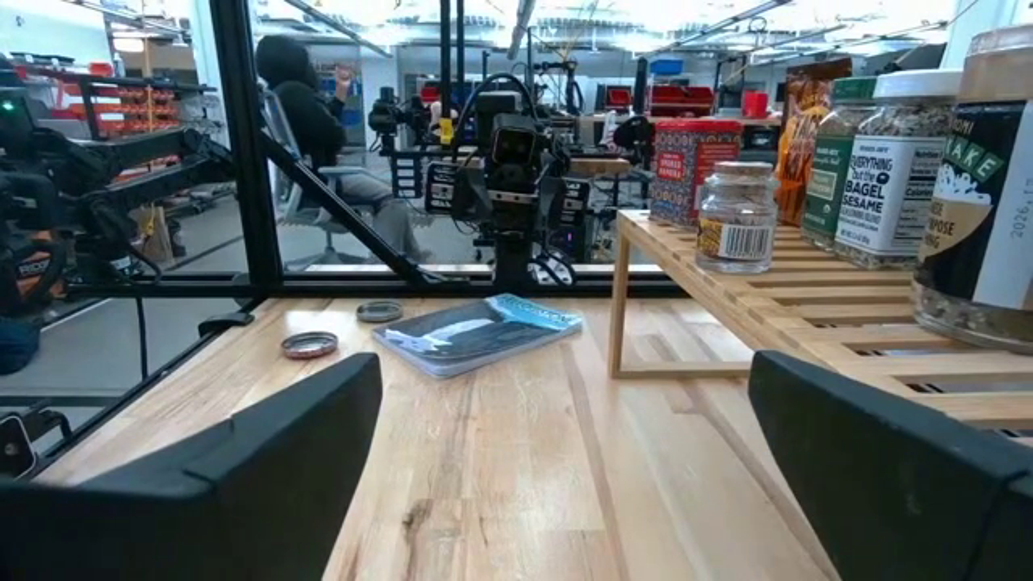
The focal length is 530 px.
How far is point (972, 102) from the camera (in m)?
0.190
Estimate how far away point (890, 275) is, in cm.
28.2
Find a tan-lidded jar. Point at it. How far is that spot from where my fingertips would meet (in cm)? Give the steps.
Where the fingertips would meet: pixel (566, 379), depth ≈ 10.9 cm
Tan-lidded jar: pixel (974, 275), depth ≈ 19.2 cm
Forward = object depth − fingertip depth = 19.2 − 10.9 = 8.3 cm
Right of the fingertips ≈ 15.8 cm
Down from the fingertips ≈ -2.4 cm
Total distance = √(forward² + right² + down²) = √(8.3² + 15.8² + (-2.4)²) = 18.0 cm
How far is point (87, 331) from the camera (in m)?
2.549
